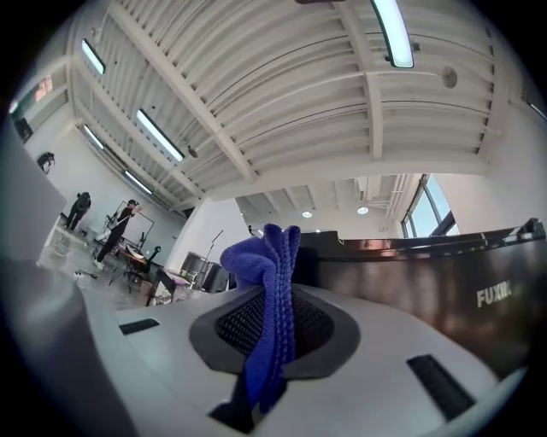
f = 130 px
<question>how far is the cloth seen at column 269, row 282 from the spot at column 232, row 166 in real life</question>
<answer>It's about 2.50 m.</answer>
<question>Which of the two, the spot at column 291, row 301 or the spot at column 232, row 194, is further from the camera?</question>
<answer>Looks like the spot at column 232, row 194.</answer>
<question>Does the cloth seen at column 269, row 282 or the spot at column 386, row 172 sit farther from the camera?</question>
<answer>My answer is the spot at column 386, row 172.</answer>
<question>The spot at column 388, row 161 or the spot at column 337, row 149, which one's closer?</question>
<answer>the spot at column 388, row 161</answer>
